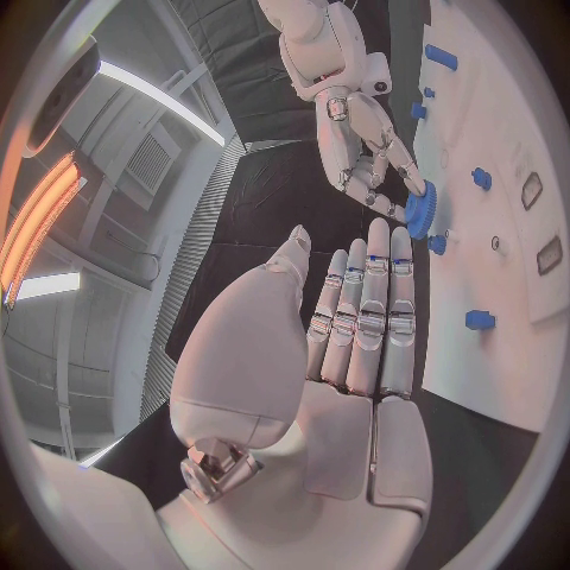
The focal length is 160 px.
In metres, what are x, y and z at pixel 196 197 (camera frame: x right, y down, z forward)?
(-1.118, -0.882, 1.673)

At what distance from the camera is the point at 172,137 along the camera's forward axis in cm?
156.6

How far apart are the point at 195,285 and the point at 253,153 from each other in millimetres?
1103

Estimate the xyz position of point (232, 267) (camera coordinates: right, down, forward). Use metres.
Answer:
(-0.370, -0.105, 1.029)

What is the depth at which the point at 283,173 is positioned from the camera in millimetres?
1081

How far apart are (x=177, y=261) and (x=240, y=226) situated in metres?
0.886

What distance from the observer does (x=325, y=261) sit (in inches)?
30.43

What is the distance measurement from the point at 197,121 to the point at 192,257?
4.379ft

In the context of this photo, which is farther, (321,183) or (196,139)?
(196,139)

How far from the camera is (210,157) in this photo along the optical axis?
1.833 metres

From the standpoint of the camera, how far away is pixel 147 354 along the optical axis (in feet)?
4.169

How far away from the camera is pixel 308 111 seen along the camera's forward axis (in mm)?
963

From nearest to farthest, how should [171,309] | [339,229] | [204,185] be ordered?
[339,229], [171,309], [204,185]

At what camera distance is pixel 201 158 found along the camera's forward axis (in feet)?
6.038

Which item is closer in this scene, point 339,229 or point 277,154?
point 339,229

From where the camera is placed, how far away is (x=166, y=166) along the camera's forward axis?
1.666m

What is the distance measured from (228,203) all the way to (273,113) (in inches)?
28.85

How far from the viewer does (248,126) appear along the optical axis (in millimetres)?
1172

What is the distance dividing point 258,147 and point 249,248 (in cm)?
95.3

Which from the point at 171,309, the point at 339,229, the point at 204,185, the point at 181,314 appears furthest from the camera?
the point at 204,185

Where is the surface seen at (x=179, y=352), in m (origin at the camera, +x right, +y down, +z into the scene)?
(-0.745, 0.359, 0.931)

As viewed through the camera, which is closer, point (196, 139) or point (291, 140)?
point (291, 140)

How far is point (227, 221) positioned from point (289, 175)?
1.835 feet
